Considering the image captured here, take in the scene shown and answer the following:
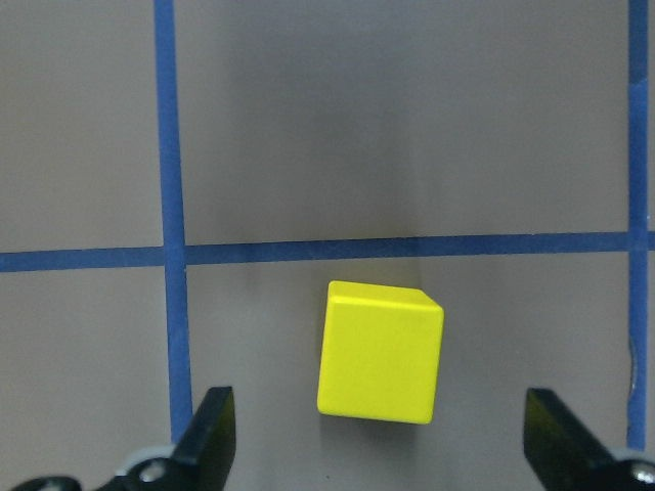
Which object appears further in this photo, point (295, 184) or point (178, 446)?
point (295, 184)

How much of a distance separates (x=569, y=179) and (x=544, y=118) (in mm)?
33

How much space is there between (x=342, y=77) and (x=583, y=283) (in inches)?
6.35

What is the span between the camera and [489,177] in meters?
0.240

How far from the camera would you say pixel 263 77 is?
23.4cm

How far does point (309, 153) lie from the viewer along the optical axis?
0.238 m

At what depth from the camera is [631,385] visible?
0.820 feet

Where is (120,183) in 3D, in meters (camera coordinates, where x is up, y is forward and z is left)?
(0.030, 0.237, 0.107)

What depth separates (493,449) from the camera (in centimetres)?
25.3

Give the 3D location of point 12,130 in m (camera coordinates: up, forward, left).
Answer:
(0.056, 0.234, 0.159)

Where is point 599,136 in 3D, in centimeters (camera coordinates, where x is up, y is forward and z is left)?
(5.4, 23.9, -13.2)

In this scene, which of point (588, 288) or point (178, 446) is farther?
point (588, 288)

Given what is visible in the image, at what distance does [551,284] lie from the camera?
0.245m

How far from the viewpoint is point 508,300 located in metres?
0.245

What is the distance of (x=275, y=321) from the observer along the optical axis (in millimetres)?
245

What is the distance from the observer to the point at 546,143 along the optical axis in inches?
9.40

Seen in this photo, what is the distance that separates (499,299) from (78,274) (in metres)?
0.214

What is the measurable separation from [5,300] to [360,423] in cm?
19.2

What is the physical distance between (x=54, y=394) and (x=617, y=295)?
0.295m

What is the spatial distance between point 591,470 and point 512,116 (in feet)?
0.584
